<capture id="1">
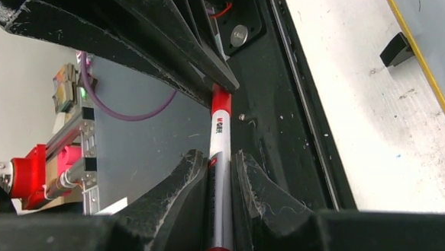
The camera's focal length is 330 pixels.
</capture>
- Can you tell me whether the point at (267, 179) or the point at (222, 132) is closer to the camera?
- the point at (267, 179)
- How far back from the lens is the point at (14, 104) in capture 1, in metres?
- 2.286 meters
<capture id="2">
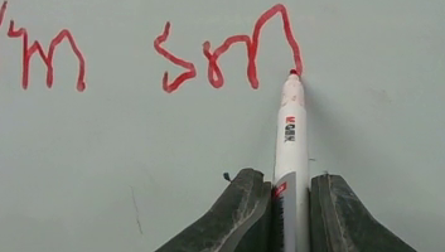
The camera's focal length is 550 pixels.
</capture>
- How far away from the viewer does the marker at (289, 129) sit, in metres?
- 0.162 meters
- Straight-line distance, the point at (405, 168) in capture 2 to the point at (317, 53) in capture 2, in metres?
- 0.054 meters
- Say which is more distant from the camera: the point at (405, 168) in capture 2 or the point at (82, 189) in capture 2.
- the point at (82, 189) in capture 2
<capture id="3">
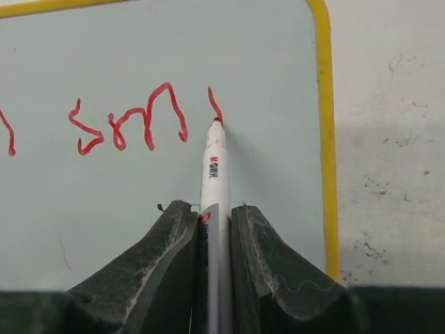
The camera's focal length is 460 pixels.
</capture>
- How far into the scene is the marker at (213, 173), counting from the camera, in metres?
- 0.158 meters
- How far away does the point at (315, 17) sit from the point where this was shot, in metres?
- 0.188 meters
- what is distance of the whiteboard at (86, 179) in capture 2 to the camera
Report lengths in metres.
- 0.278 meters
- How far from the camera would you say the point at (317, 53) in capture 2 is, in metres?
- 0.204 meters
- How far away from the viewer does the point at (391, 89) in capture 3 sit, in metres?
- 0.431 meters
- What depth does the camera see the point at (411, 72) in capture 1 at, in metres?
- 0.277 meters
